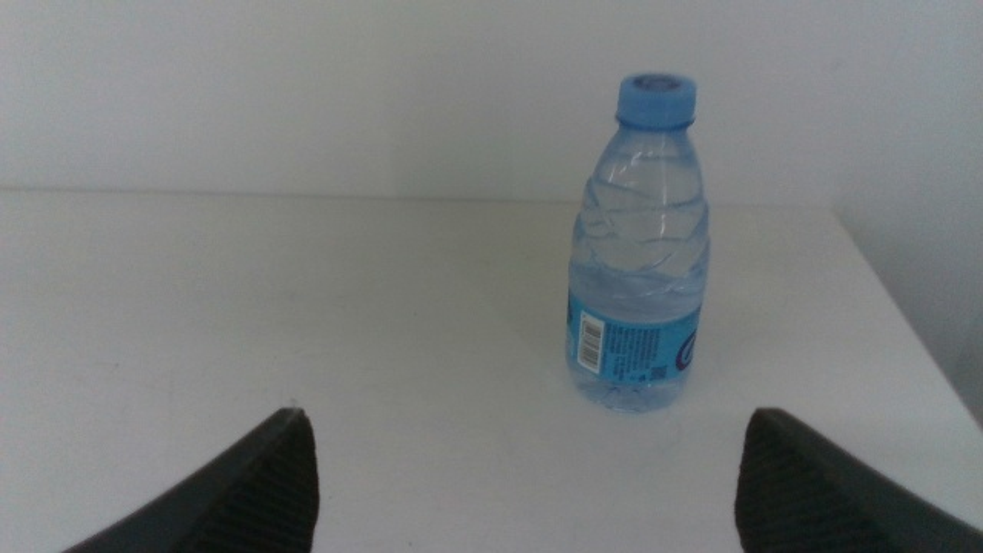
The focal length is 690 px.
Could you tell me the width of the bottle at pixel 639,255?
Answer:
Close to 62 millimetres.
